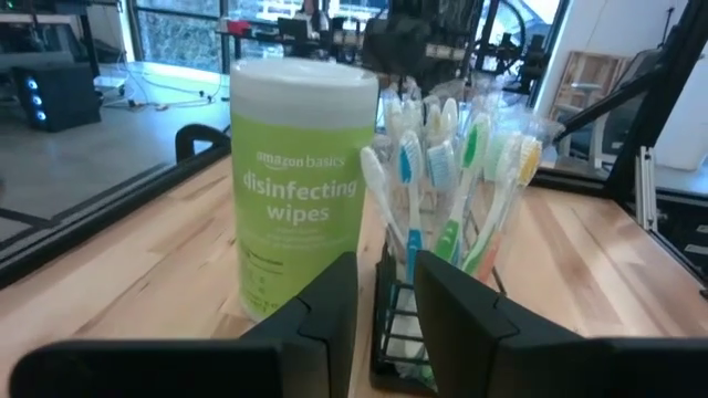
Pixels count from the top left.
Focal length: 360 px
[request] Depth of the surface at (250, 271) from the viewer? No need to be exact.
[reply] approx. 29 centimetres
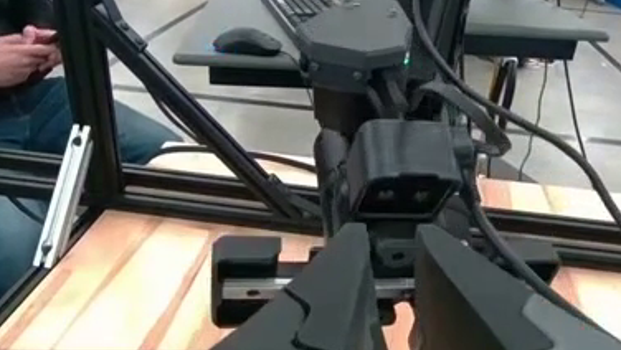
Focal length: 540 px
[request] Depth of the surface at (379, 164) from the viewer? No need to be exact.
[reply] approx. 25 centimetres
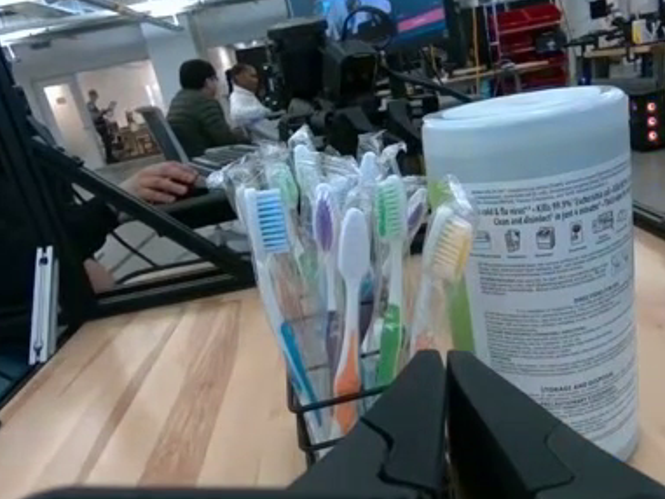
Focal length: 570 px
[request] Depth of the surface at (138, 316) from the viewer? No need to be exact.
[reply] approx. 75 centimetres
